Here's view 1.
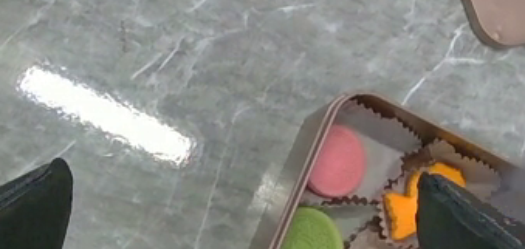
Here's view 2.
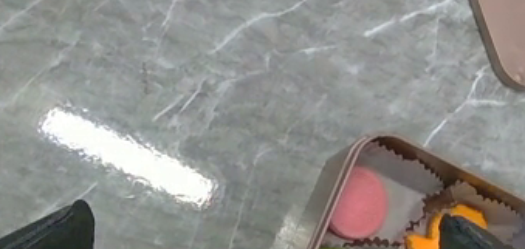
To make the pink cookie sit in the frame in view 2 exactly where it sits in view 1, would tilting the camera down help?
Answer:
yes
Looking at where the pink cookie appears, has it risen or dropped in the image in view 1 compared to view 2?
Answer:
risen
